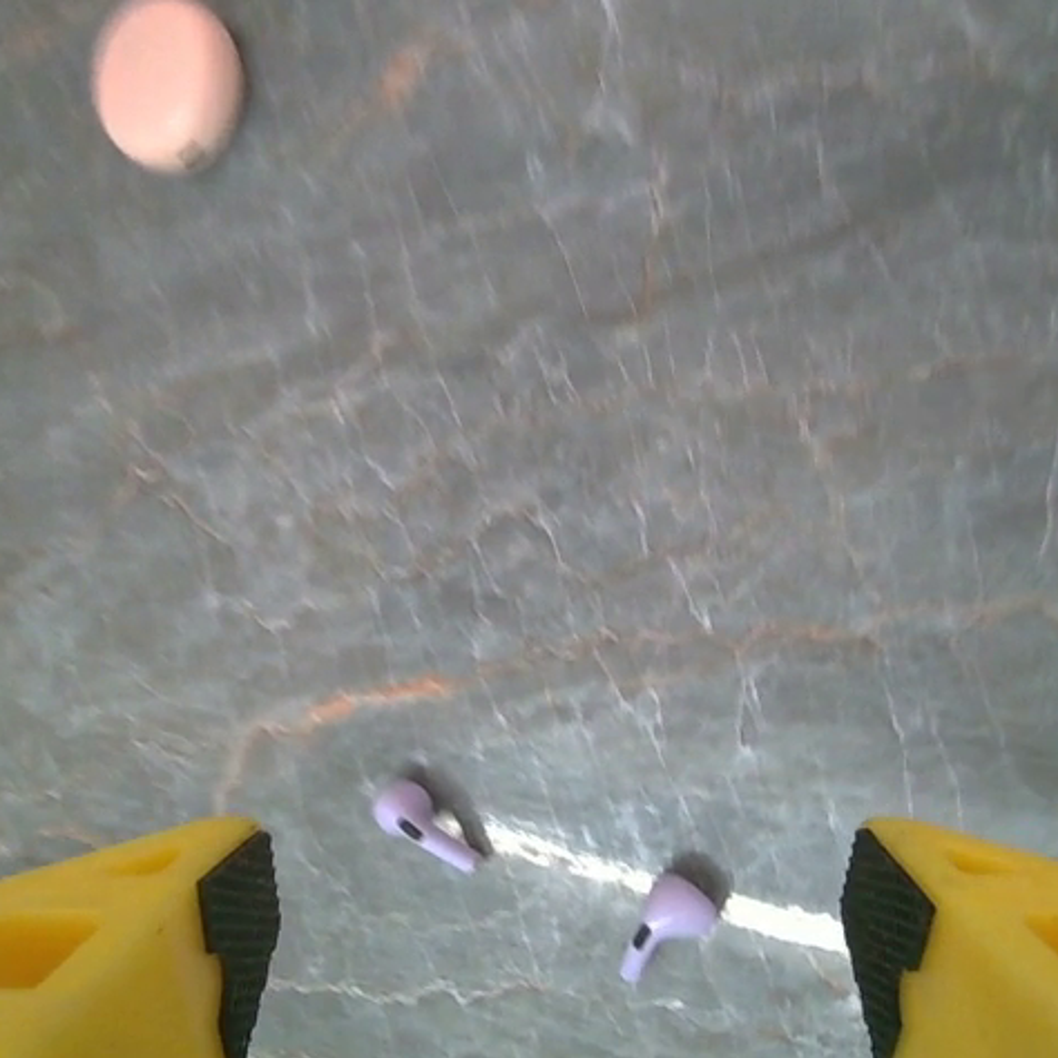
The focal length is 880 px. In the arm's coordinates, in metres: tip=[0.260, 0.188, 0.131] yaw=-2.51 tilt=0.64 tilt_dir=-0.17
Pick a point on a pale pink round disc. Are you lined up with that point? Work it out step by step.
Pale pink round disc: pixel (168, 83)
Spot straight below the gripper: (794, 677)
Error right in the image ≈ -0.173 m
Error up in the image ≈ 0.161 m
Image right, in the arm's axes = (cos(yaw), sin(yaw)) = (cos(-2.51), sin(-2.51)) = (-0.807, -0.590)
Image up, in the arm's axes = (-sin(yaw), cos(yaw)) = (0.590, -0.807)
Move = error right × image right + error up × image up = -0.173 × (-0.807, -0.590) + 0.161 × (0.590, -0.807) = (0.235, -0.028) m
Target = tip + move = (0.260, 0.188) + (0.235, -0.028) = (0.495, 0.160) m
Length of the move = √(0.235² + (-0.028)²) = 0.237 m
Lined up (within 0.02 m)? 0.237 ≥ 0.02, so no
